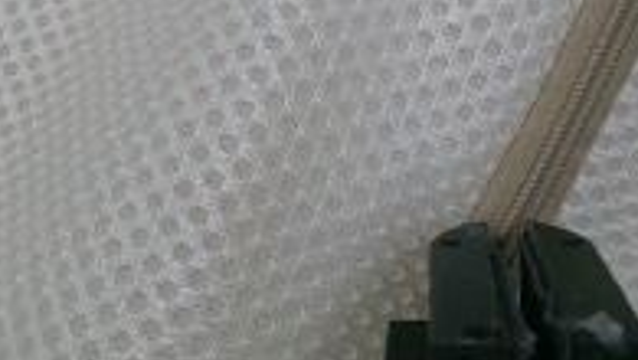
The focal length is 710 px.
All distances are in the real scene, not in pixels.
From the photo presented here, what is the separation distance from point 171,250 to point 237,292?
11 mm

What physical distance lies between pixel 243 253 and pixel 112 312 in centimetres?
2.0

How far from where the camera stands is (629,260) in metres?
0.110

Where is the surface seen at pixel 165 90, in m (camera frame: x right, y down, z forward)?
(-0.023, -0.014, 0.118)

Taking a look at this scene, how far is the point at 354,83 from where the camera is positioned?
11.5cm

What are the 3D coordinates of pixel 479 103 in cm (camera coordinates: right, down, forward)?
(2.7, -1.3, 11.6)

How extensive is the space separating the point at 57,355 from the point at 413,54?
0.069m

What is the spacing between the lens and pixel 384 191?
115 mm

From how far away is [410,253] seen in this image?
0.381ft

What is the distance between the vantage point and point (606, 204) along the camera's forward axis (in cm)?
11.2

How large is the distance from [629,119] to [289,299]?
0.063m

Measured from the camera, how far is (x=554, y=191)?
0.372ft

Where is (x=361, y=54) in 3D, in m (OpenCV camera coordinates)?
(0.007, -0.020, 0.115)

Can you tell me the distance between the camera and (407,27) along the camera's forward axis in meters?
0.116

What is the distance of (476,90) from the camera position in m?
0.116

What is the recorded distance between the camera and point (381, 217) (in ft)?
0.375

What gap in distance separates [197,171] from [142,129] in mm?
13
